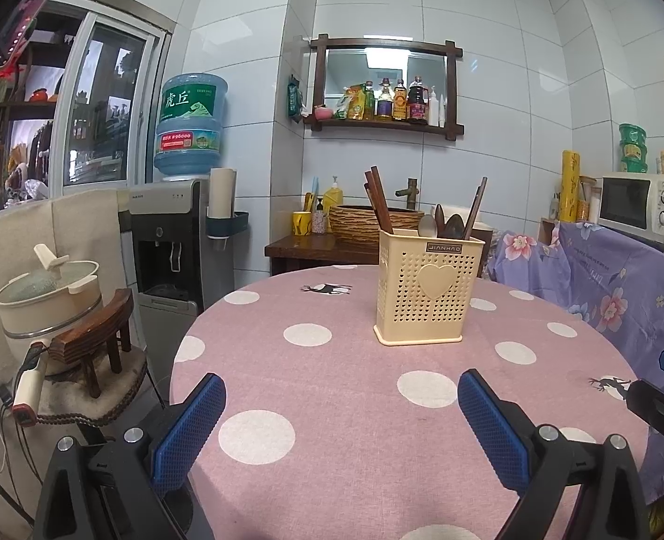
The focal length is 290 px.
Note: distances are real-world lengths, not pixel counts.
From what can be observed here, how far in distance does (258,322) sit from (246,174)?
2.595 ft

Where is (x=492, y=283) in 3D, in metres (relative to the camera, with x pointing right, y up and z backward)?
(0.436, -0.031, -0.696)

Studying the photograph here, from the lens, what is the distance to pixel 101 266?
766 millimetres

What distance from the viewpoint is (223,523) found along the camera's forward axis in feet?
0.424

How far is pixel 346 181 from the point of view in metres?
1.381

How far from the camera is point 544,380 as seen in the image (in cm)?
28.5

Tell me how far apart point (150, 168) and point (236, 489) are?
1203 millimetres

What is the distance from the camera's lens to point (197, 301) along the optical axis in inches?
36.51

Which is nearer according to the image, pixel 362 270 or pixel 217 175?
pixel 362 270

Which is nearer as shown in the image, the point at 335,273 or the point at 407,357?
the point at 407,357

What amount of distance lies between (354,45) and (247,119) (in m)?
0.731

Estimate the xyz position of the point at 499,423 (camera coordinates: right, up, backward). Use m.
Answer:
(0.052, -0.047, -0.069)

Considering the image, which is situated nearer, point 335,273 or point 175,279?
point 335,273

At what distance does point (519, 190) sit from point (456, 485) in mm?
1491

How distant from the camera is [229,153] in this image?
3.403ft

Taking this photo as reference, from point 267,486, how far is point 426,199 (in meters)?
1.373

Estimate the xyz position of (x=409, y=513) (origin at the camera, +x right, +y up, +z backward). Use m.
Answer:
(0.054, -0.172, -0.145)

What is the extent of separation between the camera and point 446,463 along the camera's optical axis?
0.188m

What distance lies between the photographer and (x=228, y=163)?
1.050m

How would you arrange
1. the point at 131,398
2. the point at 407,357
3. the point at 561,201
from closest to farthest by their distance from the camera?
the point at 407,357, the point at 131,398, the point at 561,201

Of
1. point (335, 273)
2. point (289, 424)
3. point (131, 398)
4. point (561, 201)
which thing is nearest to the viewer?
point (289, 424)

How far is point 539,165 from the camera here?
1.160 meters

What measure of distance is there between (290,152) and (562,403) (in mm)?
1267
